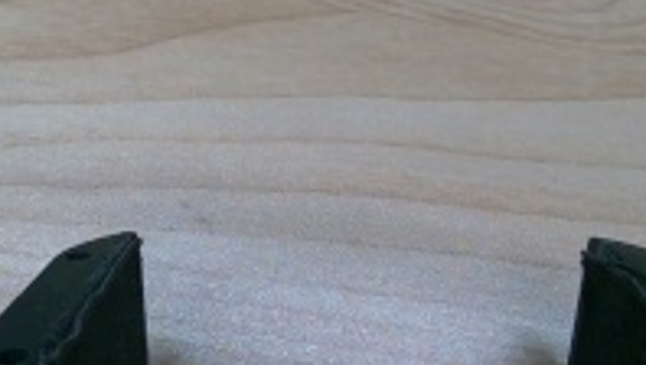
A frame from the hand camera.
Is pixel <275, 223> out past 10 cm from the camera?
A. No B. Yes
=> B.
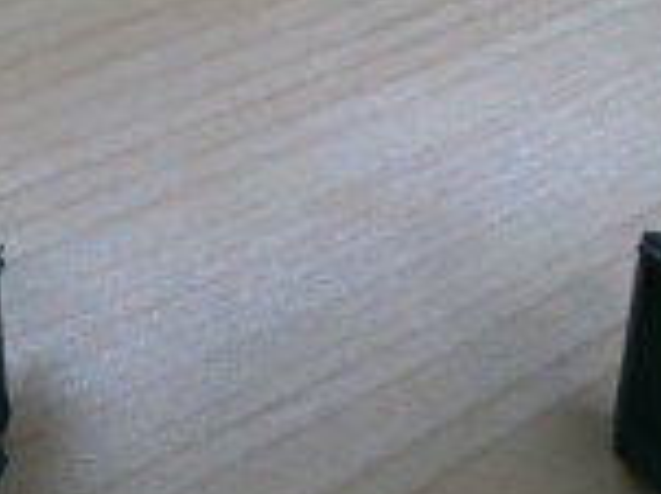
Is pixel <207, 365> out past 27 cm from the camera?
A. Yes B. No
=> B.
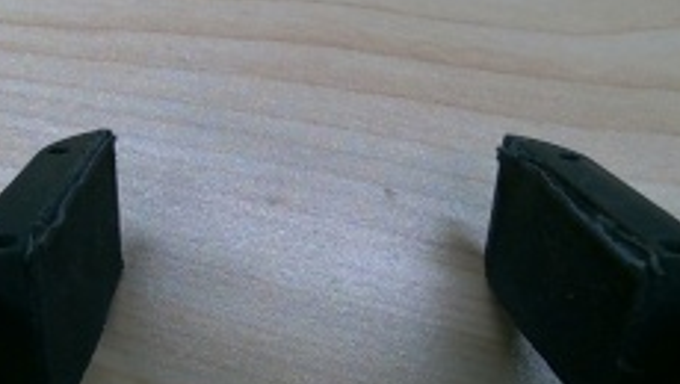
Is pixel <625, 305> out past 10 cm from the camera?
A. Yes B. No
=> B.
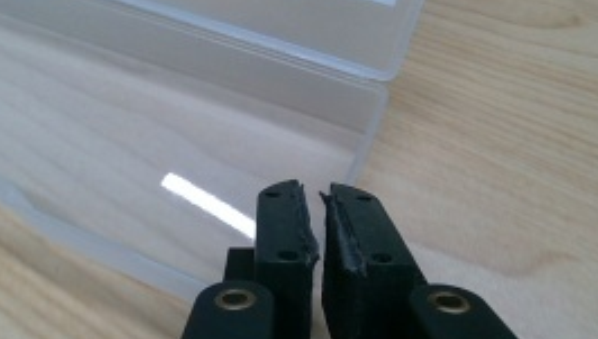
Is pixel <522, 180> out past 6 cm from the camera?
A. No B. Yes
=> B.
